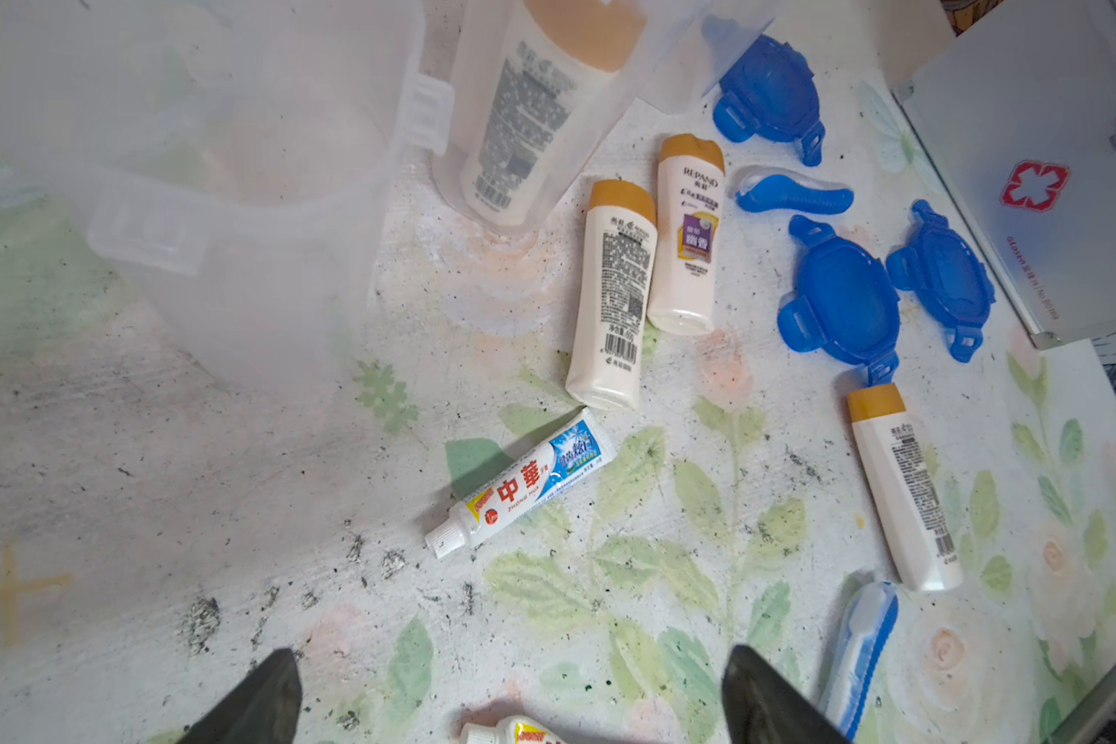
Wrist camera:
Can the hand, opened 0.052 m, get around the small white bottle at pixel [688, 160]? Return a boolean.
True
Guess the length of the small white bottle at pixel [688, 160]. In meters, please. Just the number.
0.122
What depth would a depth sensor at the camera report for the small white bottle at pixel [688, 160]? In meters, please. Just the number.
0.291
